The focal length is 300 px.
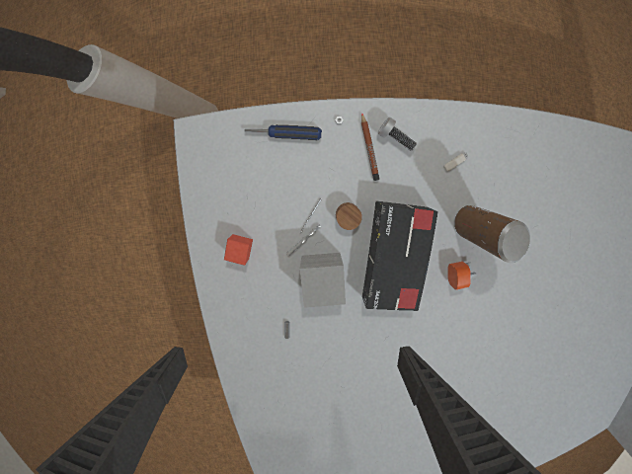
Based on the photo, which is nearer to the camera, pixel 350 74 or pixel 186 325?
pixel 350 74

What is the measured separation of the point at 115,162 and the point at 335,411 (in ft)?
3.977

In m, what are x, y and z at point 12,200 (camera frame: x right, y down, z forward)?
(-1.706, -0.202, 1.064)

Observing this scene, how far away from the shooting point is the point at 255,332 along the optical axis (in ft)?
1.584

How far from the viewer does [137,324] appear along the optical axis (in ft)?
4.011

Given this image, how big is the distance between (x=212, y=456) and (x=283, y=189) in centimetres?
188.6

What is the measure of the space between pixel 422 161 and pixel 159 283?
1.166 m

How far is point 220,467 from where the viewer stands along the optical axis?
4.912 ft

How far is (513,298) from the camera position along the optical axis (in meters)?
0.473

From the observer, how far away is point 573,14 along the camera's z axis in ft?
2.740

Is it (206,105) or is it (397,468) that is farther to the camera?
(206,105)

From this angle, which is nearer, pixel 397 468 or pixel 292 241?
pixel 292 241

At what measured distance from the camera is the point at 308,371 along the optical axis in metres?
0.503

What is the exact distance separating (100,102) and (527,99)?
6.042 feet

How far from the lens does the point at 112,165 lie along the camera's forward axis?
1.042m

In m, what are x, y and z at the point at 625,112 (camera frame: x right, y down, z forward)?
(1.768, -0.714, 0.948)

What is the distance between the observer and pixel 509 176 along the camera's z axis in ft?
1.374
